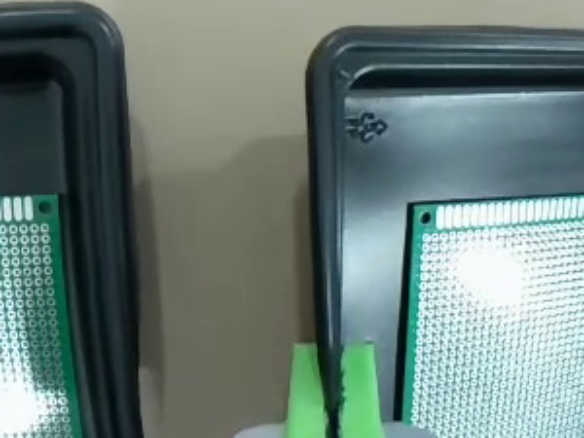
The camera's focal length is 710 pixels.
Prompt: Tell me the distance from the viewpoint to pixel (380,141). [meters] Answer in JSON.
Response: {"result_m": 0.15}

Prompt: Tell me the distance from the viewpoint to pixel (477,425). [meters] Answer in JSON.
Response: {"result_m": 0.18}

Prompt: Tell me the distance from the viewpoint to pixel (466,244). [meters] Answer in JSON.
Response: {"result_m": 0.16}

